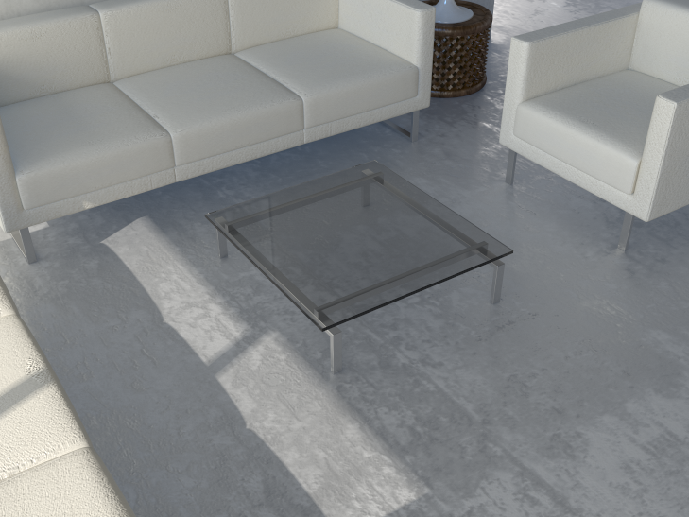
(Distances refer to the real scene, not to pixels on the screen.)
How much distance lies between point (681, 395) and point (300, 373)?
1.11m

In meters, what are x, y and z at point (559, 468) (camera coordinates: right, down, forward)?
(0.57, 0.55, 2.21)

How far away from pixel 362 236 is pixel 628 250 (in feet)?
3.28

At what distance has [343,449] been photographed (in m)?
2.26

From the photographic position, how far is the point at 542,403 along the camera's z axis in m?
2.41

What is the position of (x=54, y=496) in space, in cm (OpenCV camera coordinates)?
(-58, 48, 164)

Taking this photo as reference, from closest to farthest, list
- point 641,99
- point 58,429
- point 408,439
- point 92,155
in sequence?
point 58,429, point 408,439, point 92,155, point 641,99

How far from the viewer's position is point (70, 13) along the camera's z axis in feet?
10.8

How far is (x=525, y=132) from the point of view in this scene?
326 cm

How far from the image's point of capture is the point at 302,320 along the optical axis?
2729mm

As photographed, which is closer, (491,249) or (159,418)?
(159,418)

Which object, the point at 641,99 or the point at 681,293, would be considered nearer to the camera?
the point at 681,293

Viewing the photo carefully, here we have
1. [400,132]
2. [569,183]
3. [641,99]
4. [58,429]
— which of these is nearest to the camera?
[58,429]

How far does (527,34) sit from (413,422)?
164 centimetres

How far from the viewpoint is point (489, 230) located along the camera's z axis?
125 inches

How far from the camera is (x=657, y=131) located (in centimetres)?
277

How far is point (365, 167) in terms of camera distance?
320cm

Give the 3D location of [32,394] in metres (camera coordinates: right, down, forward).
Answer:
(-0.72, 0.31, 1.89)

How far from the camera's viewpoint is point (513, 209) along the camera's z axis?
3313 millimetres

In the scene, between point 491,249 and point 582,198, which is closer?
point 491,249

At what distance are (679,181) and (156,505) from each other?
2013 millimetres

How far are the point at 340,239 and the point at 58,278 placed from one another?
40.2 inches

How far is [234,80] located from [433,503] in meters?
2.00
